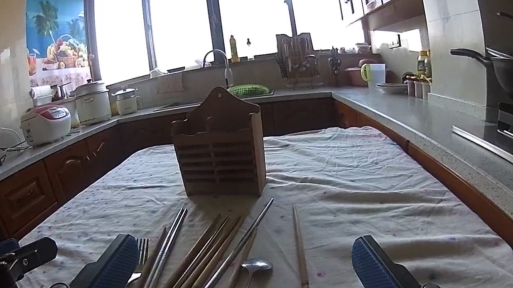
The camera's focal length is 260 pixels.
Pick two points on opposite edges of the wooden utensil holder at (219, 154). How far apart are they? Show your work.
Actual size ~ 19.4 cm
Edges: (213, 88), (221, 195)
Size in pixels = sqrt((221 - 213)**2 + (195 - 88)**2) = 107 px
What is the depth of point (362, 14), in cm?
124.1
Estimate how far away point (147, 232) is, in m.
0.36
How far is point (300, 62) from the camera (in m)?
1.67
